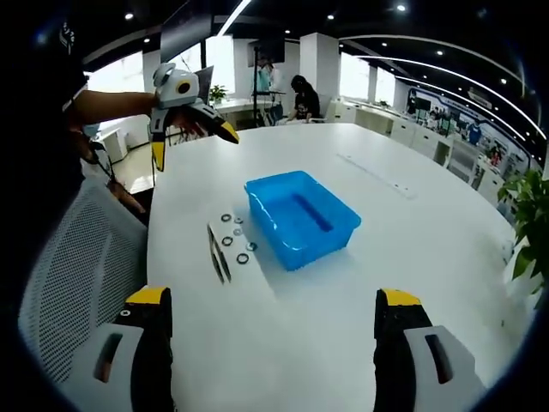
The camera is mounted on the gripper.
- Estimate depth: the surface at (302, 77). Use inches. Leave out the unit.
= 74.2
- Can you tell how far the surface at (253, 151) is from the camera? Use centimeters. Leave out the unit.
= 57.8
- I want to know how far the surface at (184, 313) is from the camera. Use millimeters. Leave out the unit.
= 175
